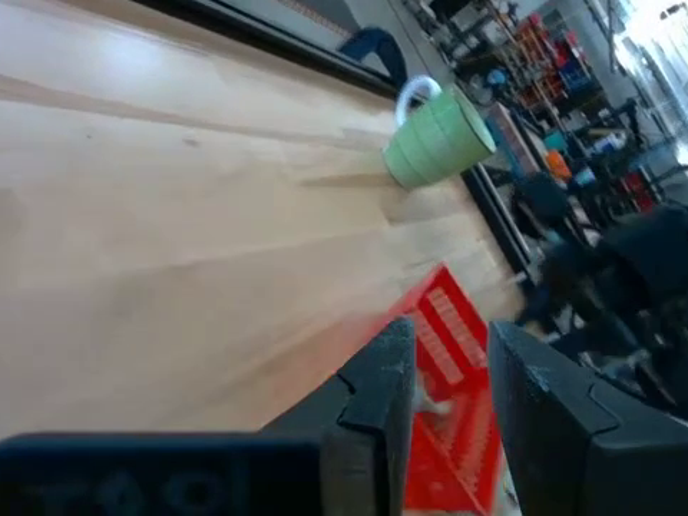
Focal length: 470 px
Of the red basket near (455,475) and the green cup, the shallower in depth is the red basket.
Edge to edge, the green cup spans 120 mm.
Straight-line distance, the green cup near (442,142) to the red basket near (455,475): 339 mm.
